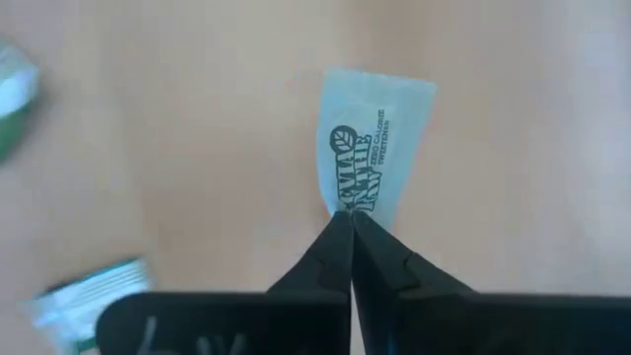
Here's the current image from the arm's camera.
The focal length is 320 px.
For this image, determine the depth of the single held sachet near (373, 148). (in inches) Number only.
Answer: 4.9
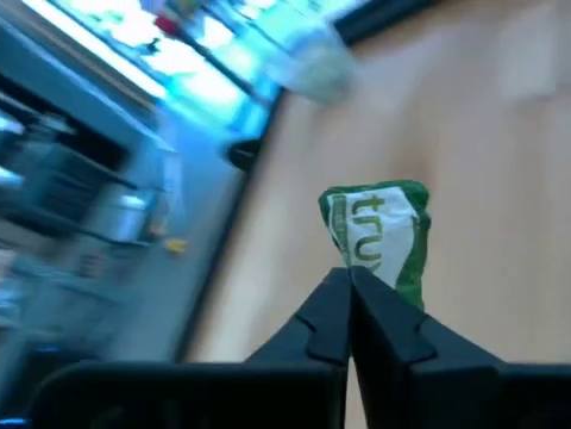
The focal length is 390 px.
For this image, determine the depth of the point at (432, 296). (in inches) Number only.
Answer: 11.4
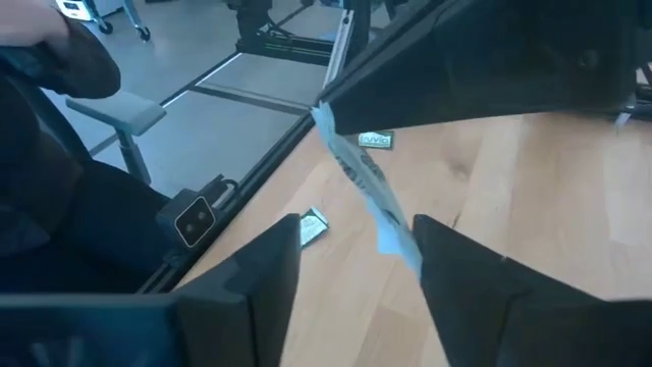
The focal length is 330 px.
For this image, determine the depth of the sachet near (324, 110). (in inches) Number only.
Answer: 3.9
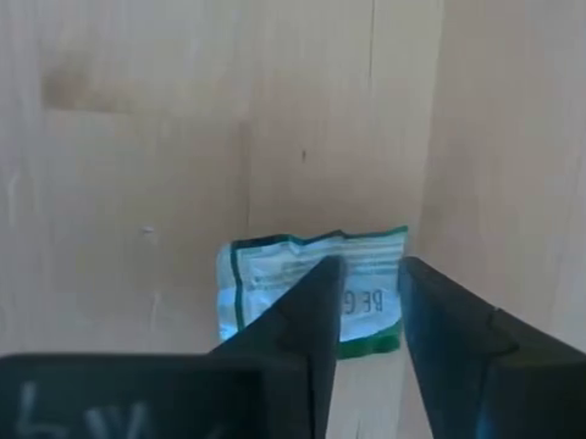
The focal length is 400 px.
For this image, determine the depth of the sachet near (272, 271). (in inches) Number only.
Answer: 3.9
